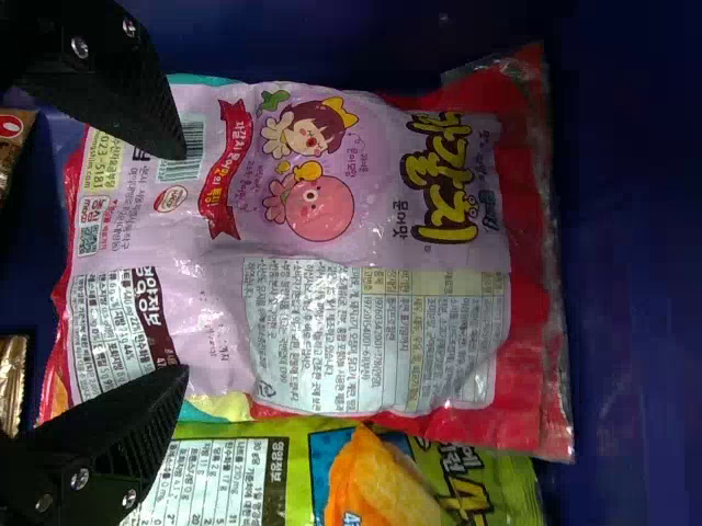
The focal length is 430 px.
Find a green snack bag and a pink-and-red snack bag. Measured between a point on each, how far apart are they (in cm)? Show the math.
Green snack bag: pixel (461, 477), depth: about 17.8 cm
Pink-and-red snack bag: pixel (373, 241), depth: about 16.5 cm
Gap across the image: about 10.4 cm
Depth gap = 17.8 - 16.5 = 1.3 cm
Straight-line distance = sqrt(gap across the image^2 + depth gap^2) = sqrt(10.4^2 + 1.3^2) = 10.5 cm
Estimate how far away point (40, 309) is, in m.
0.233
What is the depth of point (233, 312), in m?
0.162
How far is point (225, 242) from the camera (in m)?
0.162
